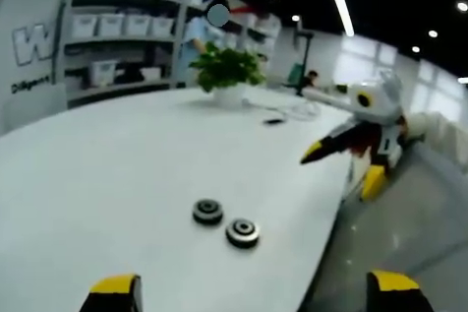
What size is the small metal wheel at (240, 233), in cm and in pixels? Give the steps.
Real size: about 4.1 cm
Edge pixels: (226, 233), (259, 233)
Size in the image = 259 - 226 = 33 px
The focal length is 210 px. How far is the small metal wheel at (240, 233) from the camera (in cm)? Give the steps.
Distance = focal length * real size / size in the image = 210 * 4.1 / 33 = 26.1 cm
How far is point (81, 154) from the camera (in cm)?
38.1
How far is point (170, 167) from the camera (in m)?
0.394
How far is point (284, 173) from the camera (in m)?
0.449
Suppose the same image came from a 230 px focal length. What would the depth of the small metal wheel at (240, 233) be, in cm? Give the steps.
Distance = focal length * real size / size in the image = 230 * 4.1 / 33 = 28.6 cm
